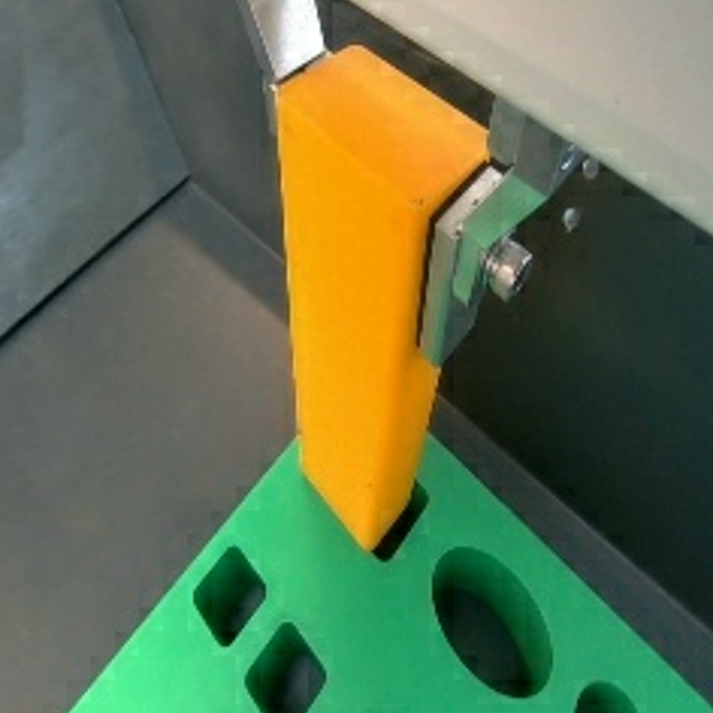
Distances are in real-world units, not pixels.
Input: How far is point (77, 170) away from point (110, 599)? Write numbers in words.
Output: two hundred sixty-nine millimetres
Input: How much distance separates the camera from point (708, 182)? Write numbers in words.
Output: sixty-six millimetres
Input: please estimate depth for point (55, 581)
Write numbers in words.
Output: two hundred seventy-five millimetres
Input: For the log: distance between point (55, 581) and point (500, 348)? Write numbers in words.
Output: two hundred eighty-three millimetres
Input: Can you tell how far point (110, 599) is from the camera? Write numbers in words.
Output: two hundred sixty-nine millimetres
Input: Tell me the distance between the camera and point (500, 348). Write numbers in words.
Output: two hundred seventy-six millimetres
